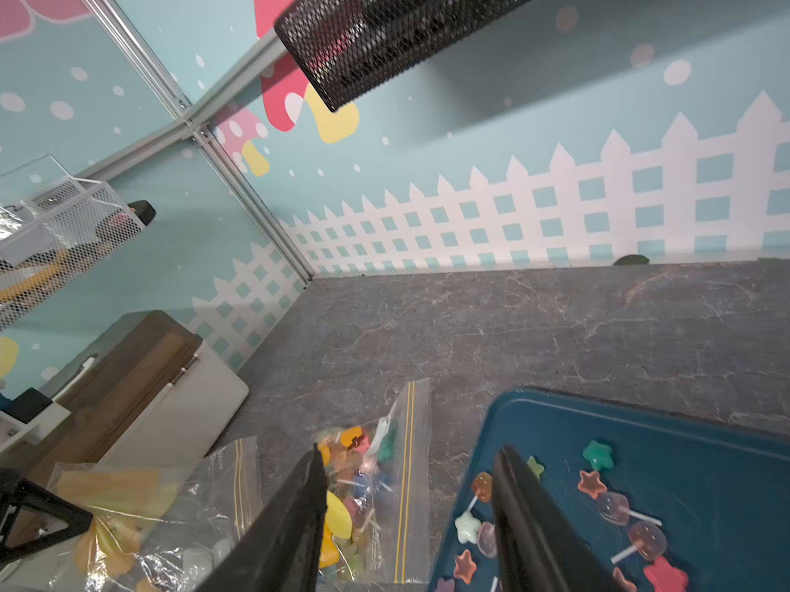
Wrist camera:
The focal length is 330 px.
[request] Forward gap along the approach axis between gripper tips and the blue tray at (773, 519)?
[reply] I'd say 8.0 cm.
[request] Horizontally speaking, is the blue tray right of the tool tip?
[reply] Yes.
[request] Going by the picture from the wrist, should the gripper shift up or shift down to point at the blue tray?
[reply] Shift down.
